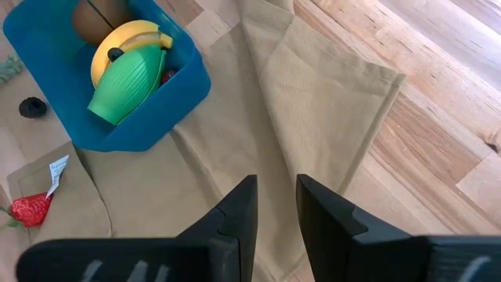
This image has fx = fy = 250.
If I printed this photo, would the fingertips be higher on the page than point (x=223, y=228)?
Yes.
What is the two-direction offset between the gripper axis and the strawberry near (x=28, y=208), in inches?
Left 9.2 in; down 3.7 in.
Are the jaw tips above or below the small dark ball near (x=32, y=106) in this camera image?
Below.
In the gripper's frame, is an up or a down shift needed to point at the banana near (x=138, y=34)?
Up.
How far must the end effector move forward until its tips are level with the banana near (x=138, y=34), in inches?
About 7.4 in.
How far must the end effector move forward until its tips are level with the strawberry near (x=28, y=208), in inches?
About 4.4 in.
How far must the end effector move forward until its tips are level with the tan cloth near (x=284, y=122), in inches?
About 5.2 in.
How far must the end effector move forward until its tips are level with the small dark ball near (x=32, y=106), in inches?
About 7.2 in.
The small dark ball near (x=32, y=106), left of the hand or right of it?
Left.
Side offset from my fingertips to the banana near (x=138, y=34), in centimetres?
Left 13.2 cm.
